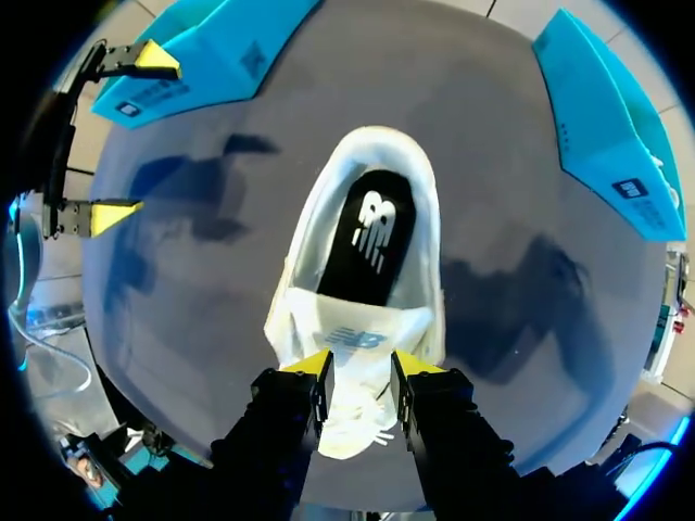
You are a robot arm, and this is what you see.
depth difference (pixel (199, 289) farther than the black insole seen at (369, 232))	52 mm.
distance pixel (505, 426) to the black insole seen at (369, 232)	330 mm.
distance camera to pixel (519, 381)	218 mm.
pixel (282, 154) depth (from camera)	211 mm.
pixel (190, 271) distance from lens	225 mm.
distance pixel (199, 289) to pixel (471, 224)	316 mm.
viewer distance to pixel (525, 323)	213 mm.
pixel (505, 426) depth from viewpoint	223 mm.
